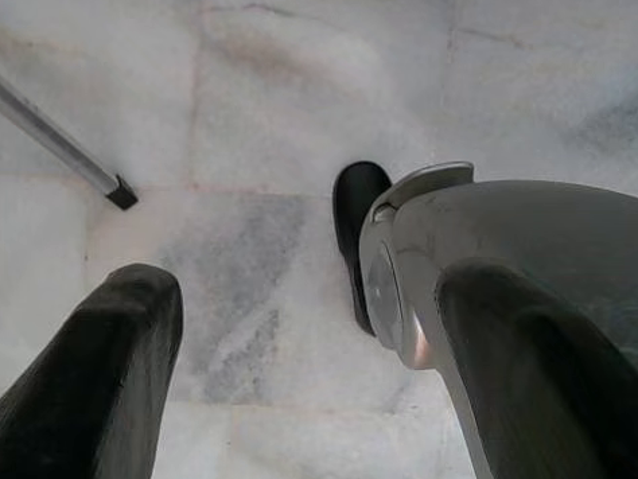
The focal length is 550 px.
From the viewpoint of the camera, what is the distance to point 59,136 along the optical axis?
0.512 m

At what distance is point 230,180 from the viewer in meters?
0.608

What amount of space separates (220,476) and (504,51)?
22.91 inches

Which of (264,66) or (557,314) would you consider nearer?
(557,314)

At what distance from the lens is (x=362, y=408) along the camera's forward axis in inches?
25.00

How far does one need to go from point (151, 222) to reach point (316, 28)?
0.923 feet

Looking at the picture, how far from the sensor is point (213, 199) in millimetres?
608

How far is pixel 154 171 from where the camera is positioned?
1.982 feet

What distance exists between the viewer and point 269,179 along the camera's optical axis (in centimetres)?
61.0

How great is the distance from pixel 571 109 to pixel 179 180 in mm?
439

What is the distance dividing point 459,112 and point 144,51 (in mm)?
353

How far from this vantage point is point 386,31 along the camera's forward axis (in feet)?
1.986

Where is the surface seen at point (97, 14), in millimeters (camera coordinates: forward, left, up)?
(594, 245, 249)

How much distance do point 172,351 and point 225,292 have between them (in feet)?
1.741

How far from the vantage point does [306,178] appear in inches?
24.06

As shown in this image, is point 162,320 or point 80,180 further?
point 80,180

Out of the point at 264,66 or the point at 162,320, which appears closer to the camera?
the point at 162,320

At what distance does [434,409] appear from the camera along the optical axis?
64.0 cm

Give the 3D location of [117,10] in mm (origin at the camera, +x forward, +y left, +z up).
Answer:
(594, 222, 253)

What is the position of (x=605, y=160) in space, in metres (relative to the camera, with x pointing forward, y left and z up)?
(0.627, -0.314, 0.086)

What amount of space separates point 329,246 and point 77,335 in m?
0.552
